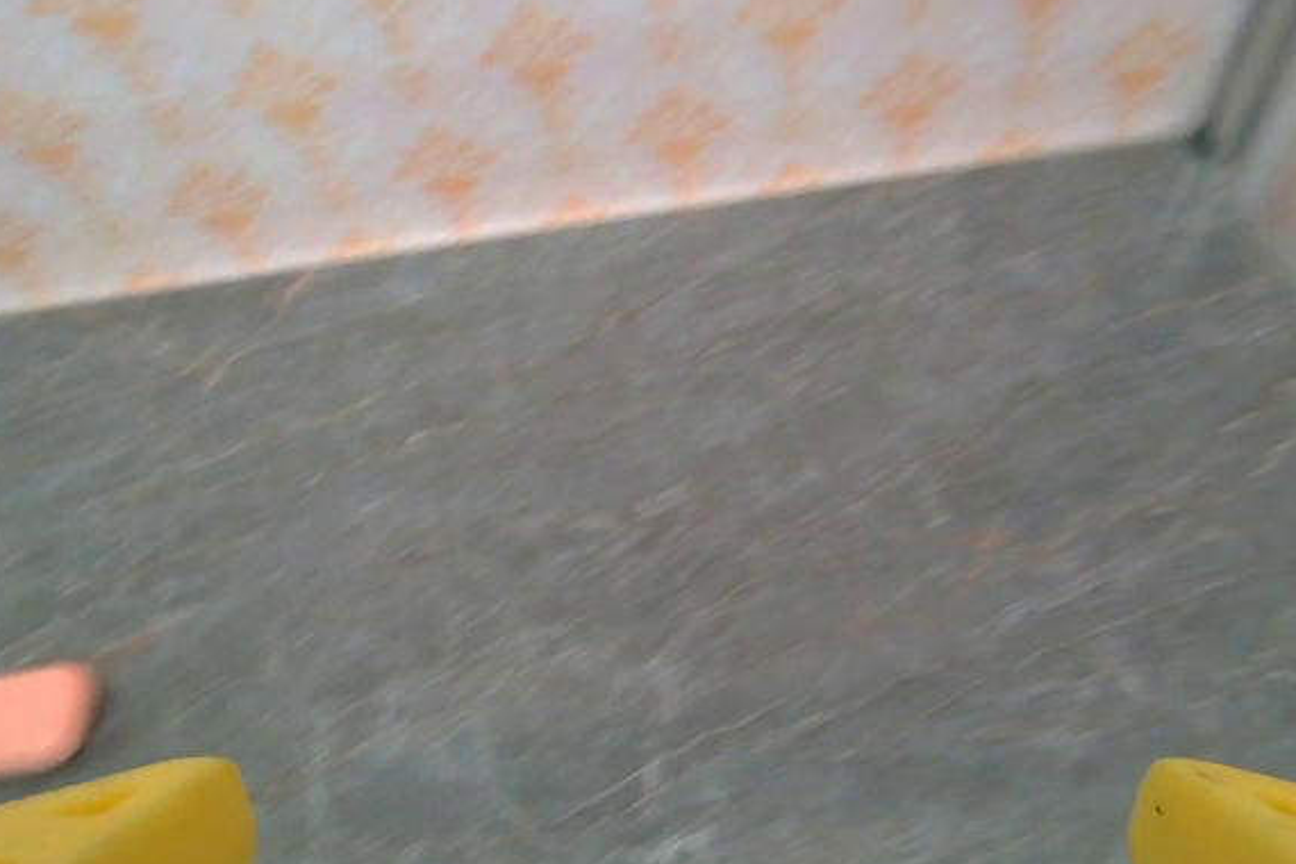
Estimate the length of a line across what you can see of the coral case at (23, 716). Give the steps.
True span ≈ 4.5 cm
Endpoints: (15, 672), (34, 773)
Apparent span = √((34 - 15)² + (773 - 672)²) = 103 px
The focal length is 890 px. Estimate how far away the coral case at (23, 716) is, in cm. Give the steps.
Distance from the camera = focal length · true span / apparent span = 890 · 4.5 / 103 = 38.9 cm
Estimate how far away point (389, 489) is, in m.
0.443
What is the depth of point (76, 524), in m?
0.450
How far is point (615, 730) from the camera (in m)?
0.360
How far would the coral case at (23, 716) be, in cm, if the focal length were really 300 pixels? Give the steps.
Distance from the camera = focal length · true span / apparent span = 300 · 4.5 / 103 = 13.1 cm
